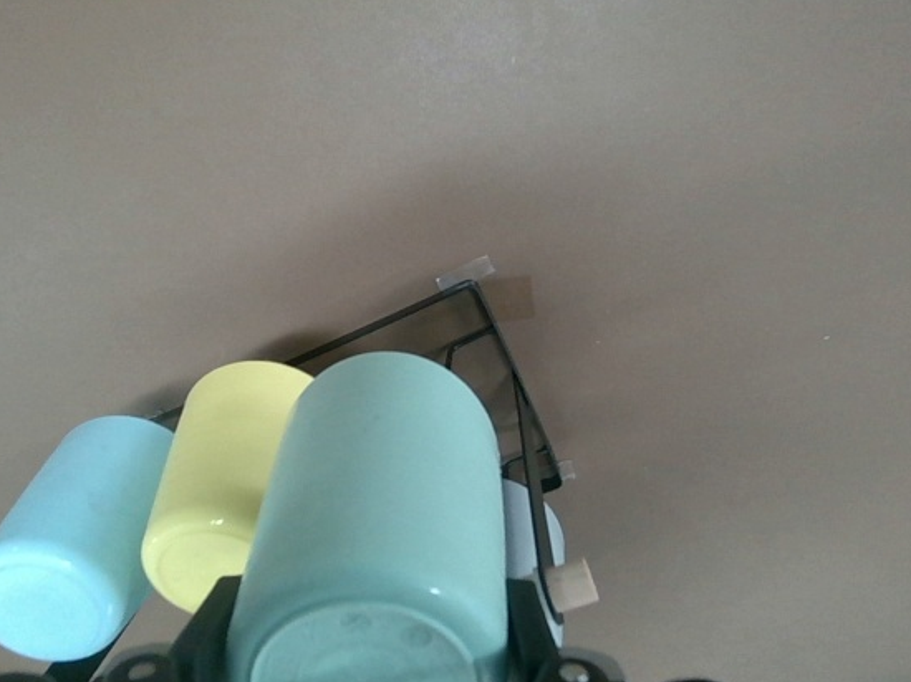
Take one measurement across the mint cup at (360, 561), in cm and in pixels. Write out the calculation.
Physical size ≈ 5.6 cm
Opposite edges: (249, 561), (506, 561)
Size in pixels = 506 − 249 = 257 px
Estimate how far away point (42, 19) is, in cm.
30.6
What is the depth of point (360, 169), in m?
0.324
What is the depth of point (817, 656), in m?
0.423
